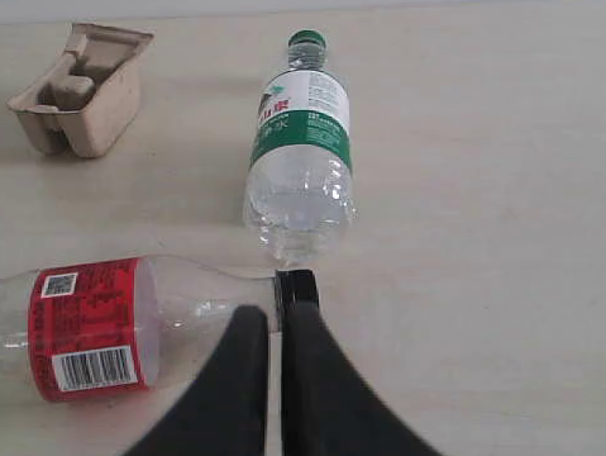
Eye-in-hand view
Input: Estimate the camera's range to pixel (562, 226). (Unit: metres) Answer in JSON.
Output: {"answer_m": 0.384}
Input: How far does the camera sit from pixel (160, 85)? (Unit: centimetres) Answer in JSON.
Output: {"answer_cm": 54.0}
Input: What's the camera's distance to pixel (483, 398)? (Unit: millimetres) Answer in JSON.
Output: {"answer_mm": 300}
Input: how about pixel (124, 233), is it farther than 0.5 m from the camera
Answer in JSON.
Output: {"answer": false}
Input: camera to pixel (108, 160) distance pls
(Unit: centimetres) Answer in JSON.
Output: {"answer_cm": 45.7}
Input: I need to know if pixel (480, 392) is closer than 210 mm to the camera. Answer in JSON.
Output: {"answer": false}
